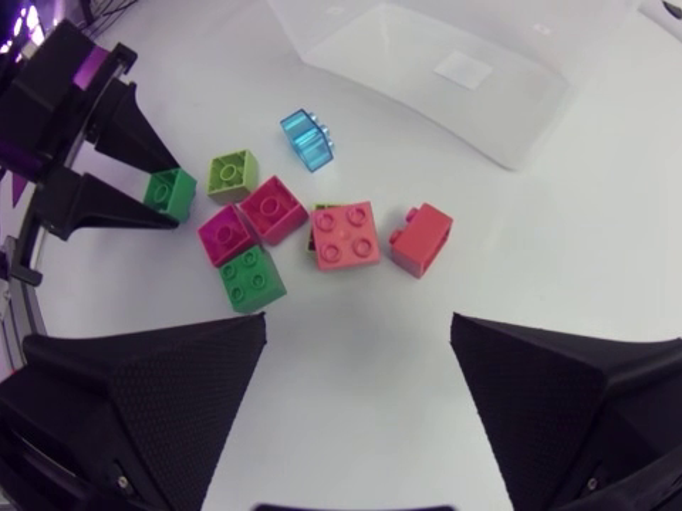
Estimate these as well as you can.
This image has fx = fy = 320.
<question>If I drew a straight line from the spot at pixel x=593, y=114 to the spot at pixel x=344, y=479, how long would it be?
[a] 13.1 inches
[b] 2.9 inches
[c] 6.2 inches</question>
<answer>a</answer>
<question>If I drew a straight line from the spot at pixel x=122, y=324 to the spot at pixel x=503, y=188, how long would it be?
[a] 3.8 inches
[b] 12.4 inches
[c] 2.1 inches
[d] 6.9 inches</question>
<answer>b</answer>
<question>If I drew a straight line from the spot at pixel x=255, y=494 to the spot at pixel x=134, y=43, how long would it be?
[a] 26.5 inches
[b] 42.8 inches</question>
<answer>a</answer>
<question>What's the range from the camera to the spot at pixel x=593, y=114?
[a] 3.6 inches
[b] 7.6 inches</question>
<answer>b</answer>
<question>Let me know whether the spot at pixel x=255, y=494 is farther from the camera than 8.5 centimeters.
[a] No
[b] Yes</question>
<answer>b</answer>
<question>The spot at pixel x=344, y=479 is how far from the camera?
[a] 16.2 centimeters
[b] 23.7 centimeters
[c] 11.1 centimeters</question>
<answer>a</answer>
